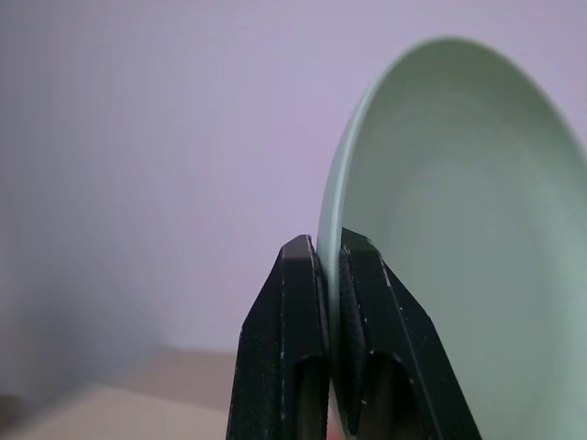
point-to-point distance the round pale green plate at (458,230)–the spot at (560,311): 7.3 cm
